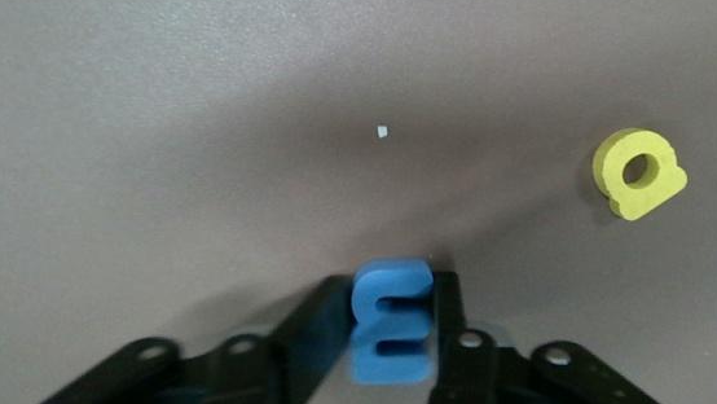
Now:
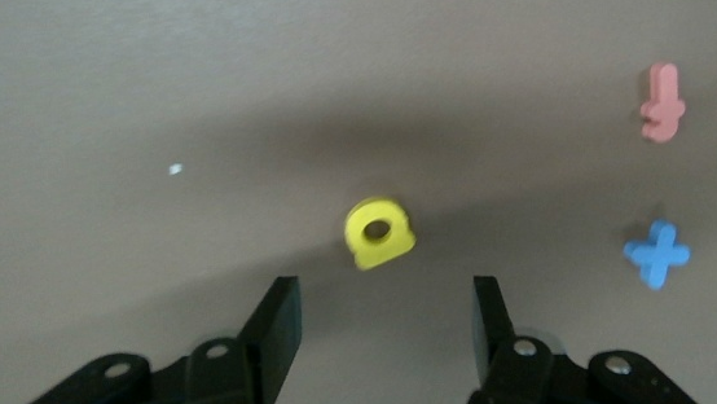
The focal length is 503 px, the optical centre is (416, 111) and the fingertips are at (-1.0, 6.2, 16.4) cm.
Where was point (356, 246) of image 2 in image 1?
[617, 192]
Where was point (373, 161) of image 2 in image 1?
[617, 82]
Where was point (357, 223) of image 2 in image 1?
[615, 162]
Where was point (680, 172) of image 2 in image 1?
out of view
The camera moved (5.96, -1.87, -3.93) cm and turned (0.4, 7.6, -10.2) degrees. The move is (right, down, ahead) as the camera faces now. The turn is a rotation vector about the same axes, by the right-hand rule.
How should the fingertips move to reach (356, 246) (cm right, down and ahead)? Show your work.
Match in image 1: (617, 192)
Lens distortion: small
With the camera's turn undone = (617, 192) rotated by (-0.4, -7.6, 10.2) degrees = (527, 219)
Parallax in x = 527 − 356 = 171 px
Pixels from centre = 527 − 416 = 111 px
Depth = (focal length × move right − pixels from centre × move ahead) ÷ parallax = (503 × 5.96 − 111 × (-3.93)) ÷ 171 = (2997.88 − (-436.23)) ÷ 171 = 3434.11 ÷ 171 = 20.1 cm
Right of the camera = (x − centre x) × depth ÷ focal length = (356 − 416) × 20.1 ÷ 503 = -2.4 cm
Down from the camera = (y − centre y) × depth ÷ focal length = (246 − 111) × 20.1 ÷ 503 = 5.4 cm
From the fingertips = (right, down, depth) − fingertips = (-2.4, 5.4, 20.1) − (-1.0, 6.2, 16.4) = (-1.4, -0.8, 3.7) cm
Between the fingers? no
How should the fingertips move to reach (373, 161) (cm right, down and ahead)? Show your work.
Match in image 1: (617, 82)
Lens distortion: small
With the camera's turn undone = (617, 82) rotated by (-0.4, -7.6, 10.2) degrees = (545, 115)
Parallax in x = 545 − 373 = 172 px
Pixels from centre = 545 − 416 = 129 px
Depth = (focal length × move right − pixels from centre × move ahead) ÷ parallax = (503 × 5.96 − 129 × (-3.93)) ÷ 172 = (2997.88 − (-506.97)) ÷ 172 = 3504.85 ÷ 172 = 20.4 cm
Right of the camera = (x − centre x) × depth ÷ focal length = (373 − 416) × 20.4 ÷ 503 = -1.7 cm
Down from the camera = (y − centre y) × depth ÷ focal length = (161 − 111) × 20.4 ÷ 503 = 2.0 cm
From the fingertips = (right, down, depth) − fingertips = (-1.7, 2.0, 20.4) − (-1.0, 6.2, 16.4) = (-0.7, -4.2, 4.0) cm
Between the fingers? no
